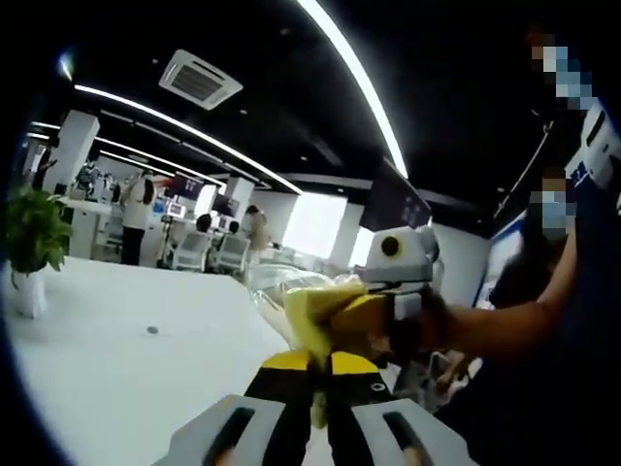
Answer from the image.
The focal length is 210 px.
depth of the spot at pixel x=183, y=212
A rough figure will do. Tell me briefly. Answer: Around 9 feet.
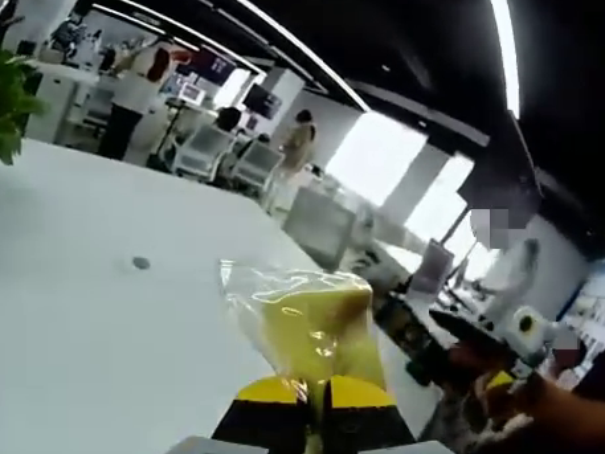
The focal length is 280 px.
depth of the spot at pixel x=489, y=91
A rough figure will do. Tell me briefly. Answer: Around 8 feet.
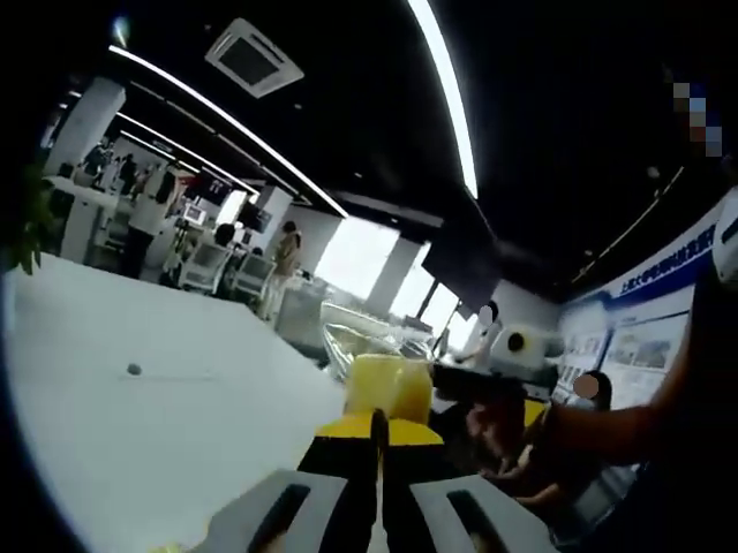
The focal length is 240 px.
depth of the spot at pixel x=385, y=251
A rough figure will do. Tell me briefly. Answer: Around 16 feet.
